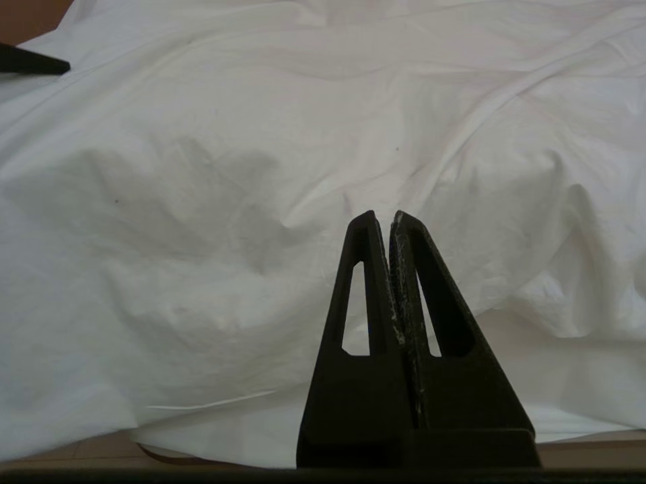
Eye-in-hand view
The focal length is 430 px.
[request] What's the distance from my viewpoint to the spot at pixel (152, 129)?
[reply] 33.0 centimetres
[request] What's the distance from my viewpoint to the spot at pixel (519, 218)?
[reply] 27.6 centimetres
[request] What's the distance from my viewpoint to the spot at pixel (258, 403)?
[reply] 38.5 centimetres
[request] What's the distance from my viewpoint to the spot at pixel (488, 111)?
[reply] 28.2 centimetres
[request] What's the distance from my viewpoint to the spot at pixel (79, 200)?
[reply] 33.3 centimetres
